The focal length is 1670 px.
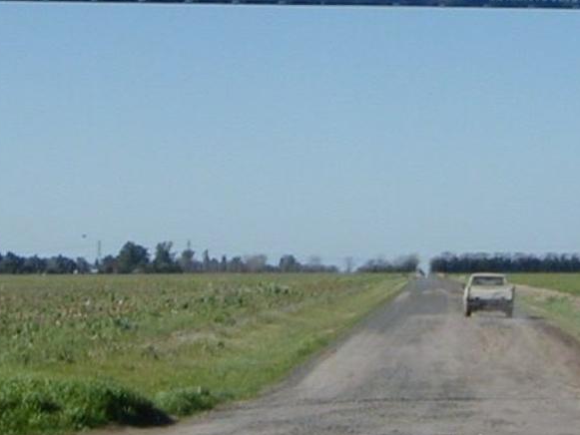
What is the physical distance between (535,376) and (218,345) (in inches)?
488

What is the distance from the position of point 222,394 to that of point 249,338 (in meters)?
19.2

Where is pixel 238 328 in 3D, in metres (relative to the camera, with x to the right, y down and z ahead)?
(-1.49, 3.20, 48.50)

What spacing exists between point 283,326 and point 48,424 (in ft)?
108

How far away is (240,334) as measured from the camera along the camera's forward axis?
150 ft

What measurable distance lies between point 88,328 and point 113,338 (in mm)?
5953

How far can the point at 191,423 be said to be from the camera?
20.7 metres

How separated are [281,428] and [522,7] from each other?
574 centimetres

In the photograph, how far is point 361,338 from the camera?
43.3 meters

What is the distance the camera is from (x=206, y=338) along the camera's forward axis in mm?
41517

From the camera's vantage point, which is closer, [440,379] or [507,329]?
[440,379]

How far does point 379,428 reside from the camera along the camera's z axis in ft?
62.2

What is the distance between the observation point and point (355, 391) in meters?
25.2

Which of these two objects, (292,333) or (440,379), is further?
(292,333)

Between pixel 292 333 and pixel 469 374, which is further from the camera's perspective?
pixel 292 333

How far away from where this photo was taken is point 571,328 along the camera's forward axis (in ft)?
155

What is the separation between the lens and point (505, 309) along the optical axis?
56.8 metres

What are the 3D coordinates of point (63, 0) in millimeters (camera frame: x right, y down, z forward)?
(-2656, -2544, 19526)

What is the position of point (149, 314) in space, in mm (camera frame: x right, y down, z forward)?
(-4833, 3332, 57870)

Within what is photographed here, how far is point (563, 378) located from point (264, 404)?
6.49m

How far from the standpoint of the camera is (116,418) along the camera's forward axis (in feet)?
66.4
